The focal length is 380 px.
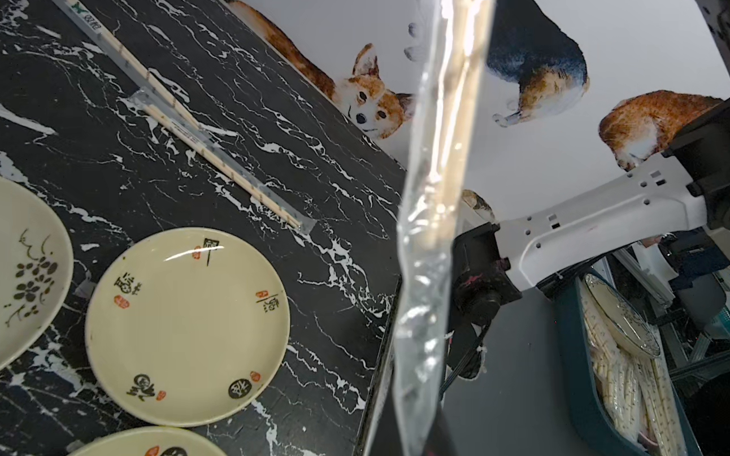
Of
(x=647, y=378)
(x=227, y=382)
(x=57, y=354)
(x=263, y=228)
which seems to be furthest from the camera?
(x=647, y=378)

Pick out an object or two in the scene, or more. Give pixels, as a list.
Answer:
- glossy packaging [426,209]

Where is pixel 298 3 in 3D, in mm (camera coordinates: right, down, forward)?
(-110, -359, 625)

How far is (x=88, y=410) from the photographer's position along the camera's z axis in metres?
0.291

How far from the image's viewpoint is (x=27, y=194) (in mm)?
310

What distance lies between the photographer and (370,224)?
54.4 cm

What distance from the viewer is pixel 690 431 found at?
0.631 m

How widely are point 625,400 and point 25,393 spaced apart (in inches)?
28.17

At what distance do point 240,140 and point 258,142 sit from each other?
22 mm

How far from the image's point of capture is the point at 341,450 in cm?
37.6

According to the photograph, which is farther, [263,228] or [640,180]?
[263,228]

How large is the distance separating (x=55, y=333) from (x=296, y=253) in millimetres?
204

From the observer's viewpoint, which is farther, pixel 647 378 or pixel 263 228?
pixel 647 378

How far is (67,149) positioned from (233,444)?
0.885 feet

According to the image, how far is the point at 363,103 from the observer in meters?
0.694

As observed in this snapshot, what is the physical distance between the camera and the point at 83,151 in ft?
1.192

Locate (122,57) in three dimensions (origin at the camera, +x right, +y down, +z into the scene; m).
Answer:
(-0.259, -0.176, 0.430)

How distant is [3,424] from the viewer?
0.877ft
